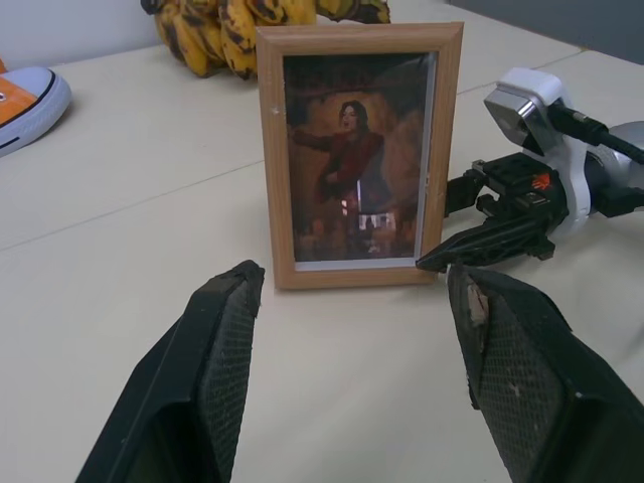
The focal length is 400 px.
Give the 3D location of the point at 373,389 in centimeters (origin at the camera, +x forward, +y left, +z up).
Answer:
(21.9, -2.9, -8.1)

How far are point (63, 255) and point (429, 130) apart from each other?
0.28 m

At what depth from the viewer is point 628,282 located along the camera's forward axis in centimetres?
27.2

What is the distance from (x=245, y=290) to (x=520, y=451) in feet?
0.20

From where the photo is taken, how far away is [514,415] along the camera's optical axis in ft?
0.23

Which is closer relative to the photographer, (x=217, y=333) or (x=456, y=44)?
(x=217, y=333)

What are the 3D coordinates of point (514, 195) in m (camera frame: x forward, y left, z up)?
(0.247, -0.121, 0.030)

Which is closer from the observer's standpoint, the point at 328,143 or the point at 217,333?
the point at 217,333

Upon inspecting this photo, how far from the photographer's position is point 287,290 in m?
0.27

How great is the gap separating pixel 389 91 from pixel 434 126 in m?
0.03

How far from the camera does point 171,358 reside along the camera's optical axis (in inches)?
2.53

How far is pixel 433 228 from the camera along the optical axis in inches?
10.03

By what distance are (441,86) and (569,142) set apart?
8.2 cm

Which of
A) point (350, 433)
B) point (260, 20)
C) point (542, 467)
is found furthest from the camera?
point (260, 20)

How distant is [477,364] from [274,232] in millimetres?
179

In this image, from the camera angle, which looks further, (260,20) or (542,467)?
(260,20)

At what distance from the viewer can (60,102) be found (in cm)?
41.3

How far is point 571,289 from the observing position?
0.880ft

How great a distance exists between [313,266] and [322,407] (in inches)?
3.53

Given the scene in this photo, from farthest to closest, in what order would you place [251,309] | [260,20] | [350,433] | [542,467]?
[260,20]
[350,433]
[251,309]
[542,467]

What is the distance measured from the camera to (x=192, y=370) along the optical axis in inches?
2.43

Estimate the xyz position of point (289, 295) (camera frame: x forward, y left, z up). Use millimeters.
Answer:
(271, 22, -36)

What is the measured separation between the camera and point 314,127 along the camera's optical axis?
0.23 meters
